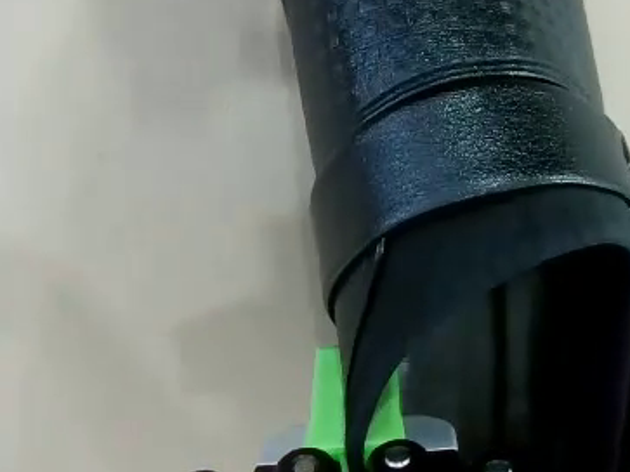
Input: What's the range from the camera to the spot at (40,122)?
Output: 203 millimeters
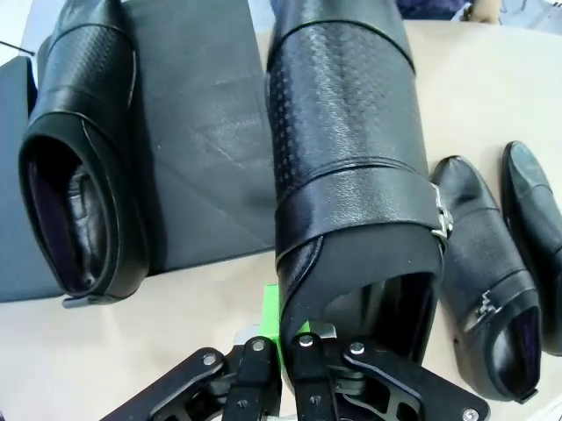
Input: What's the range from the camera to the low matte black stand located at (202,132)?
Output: 238 millimeters
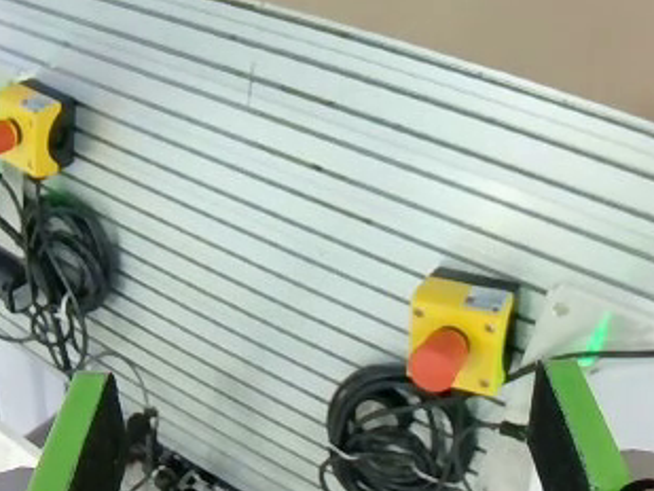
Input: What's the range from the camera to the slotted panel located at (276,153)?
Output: 670 millimeters
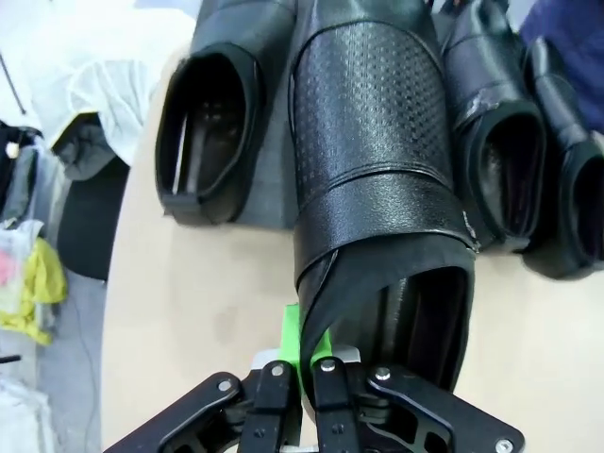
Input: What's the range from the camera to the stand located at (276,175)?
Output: 314 millimeters
